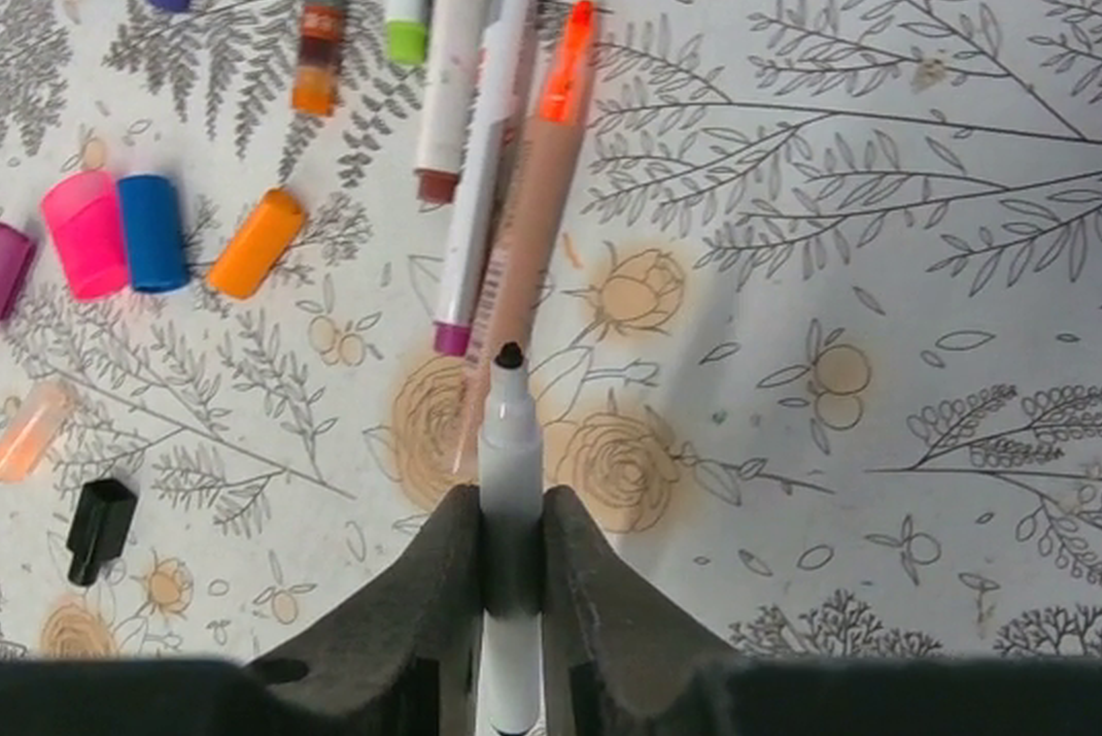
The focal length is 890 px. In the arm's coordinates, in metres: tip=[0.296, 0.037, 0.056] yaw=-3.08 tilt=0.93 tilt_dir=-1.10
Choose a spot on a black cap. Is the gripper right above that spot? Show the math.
Black cap: at (110, 499)
Going straight down, the gripper lands at: (626, 468)
Offset right in the image ≈ -0.163 m
Offset up in the image ≈ -0.018 m
Image right, in the arm's axes = (cos(yaw), sin(yaw)) = (cos(-3.08), sin(-3.08)) = (-0.998, -0.062)
Image up, in the arm's axes = (-sin(yaw), cos(yaw)) = (0.062, -0.998)
Move = offset right × image right + offset up × image up = -0.163 × (-0.998, -0.062) + (-0.018) × (0.062, -0.998) = (0.162, 0.028) m
Goal = tip + move = (0.296, 0.037) + (0.162, 0.028) = (0.458, 0.065) m
Length of the move = √(0.162² + 0.028²) = 0.164 m
Lined up (within 0.02 m)? 0.164 ≥ 0.02, so no
